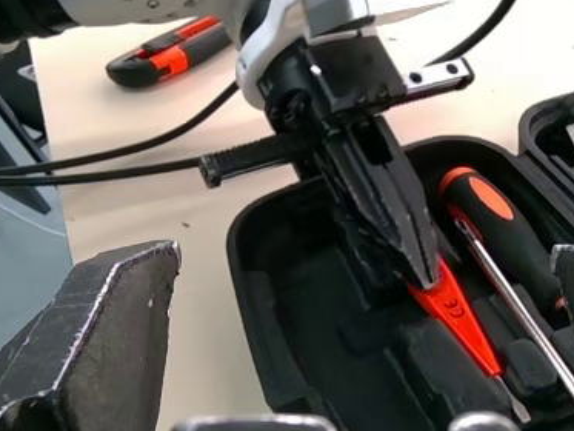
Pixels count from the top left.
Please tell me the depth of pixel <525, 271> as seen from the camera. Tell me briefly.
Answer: About 0.232 m from the camera.
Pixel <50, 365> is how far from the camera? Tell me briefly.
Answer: It's roughly 0.062 m from the lens.
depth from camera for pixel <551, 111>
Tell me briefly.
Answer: The camera is 0.298 m from pixel <551, 111>.
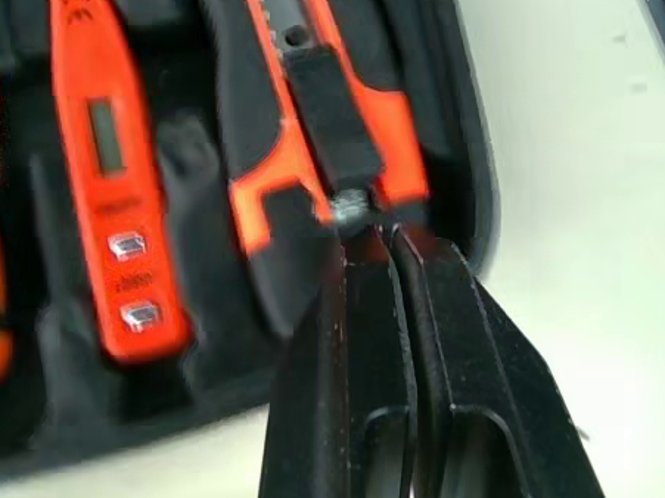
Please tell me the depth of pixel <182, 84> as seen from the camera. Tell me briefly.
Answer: About 0.126 m from the camera.
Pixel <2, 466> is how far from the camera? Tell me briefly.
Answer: It's roughly 0.102 m from the lens.
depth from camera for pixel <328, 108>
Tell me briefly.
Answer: The camera is 0.108 m from pixel <328, 108>.
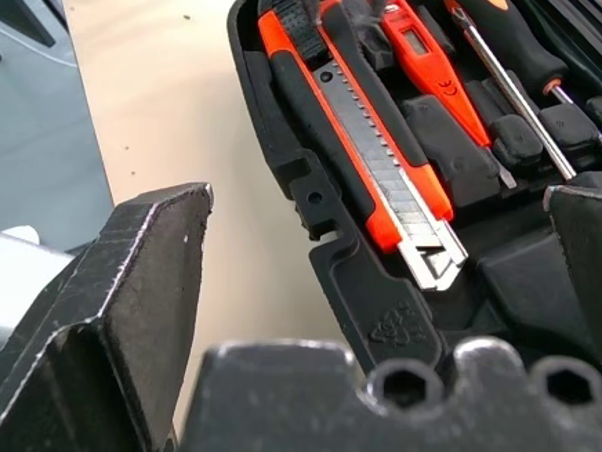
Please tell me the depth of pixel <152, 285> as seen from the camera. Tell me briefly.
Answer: About 0.073 m from the camera.
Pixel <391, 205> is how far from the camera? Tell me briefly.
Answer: It's roughly 0.181 m from the lens.
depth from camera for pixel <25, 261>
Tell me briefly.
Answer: The camera is 0.380 m from pixel <25, 261>.
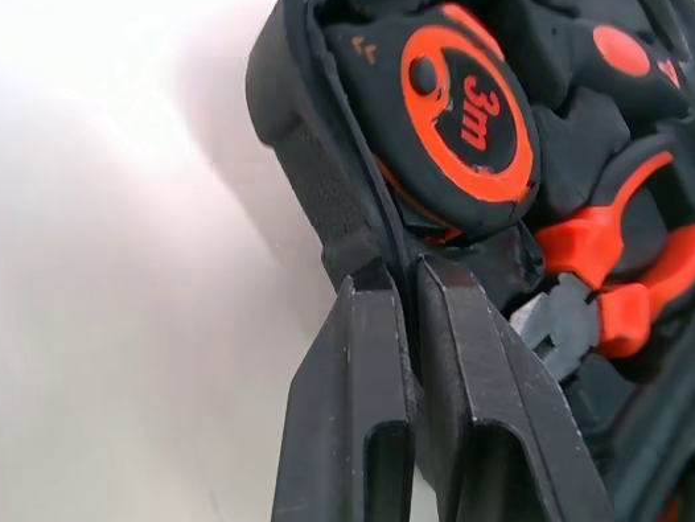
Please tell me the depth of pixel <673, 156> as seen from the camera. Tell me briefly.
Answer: About 0.136 m from the camera.
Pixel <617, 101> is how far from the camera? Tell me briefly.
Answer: It's roughly 0.134 m from the lens.
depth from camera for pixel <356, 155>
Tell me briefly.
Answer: The camera is 0.085 m from pixel <356, 155>.
